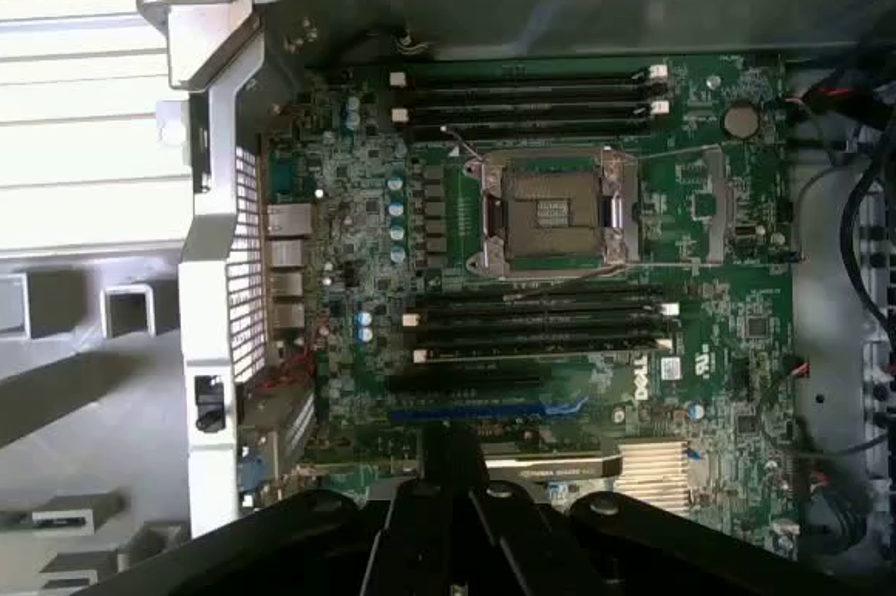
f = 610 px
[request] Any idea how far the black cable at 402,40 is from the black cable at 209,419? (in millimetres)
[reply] 221 mm
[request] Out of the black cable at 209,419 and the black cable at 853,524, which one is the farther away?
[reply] the black cable at 853,524
